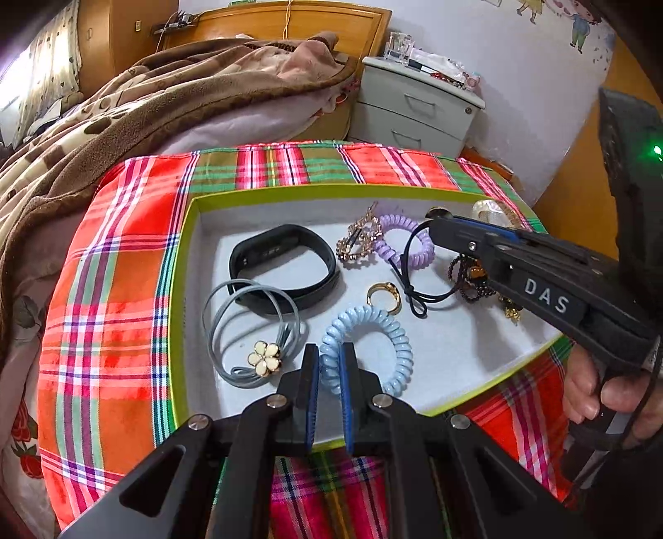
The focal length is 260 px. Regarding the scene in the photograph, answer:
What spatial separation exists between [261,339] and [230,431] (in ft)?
0.222

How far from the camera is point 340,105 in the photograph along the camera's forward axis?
668mm

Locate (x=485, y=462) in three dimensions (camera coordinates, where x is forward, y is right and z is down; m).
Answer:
(0.049, 0.044, 0.050)

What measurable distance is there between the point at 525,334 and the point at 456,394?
96mm

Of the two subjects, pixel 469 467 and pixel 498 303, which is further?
pixel 498 303

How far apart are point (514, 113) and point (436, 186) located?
1.139 m

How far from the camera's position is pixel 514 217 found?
0.172 meters

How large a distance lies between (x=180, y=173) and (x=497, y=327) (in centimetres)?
30.3

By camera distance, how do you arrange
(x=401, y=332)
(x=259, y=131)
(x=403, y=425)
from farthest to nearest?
(x=259, y=131) > (x=401, y=332) > (x=403, y=425)

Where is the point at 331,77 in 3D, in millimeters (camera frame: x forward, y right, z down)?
(504, 9, -544)

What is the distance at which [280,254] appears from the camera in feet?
0.533

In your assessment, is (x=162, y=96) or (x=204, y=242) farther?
(x=162, y=96)

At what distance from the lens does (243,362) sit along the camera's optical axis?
0.123m

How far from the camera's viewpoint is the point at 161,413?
99mm

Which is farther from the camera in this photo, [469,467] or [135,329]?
[135,329]

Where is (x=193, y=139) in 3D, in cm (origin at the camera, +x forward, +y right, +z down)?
(30.9, -21.0, -22.7)

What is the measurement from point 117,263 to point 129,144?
0.265 meters

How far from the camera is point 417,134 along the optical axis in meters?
0.688

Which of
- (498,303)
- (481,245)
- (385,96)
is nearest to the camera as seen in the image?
(481,245)

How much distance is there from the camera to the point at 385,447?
6.3 centimetres

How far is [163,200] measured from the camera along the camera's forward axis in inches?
6.78

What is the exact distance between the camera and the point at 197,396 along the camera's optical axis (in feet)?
0.332

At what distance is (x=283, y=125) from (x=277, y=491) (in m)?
0.564
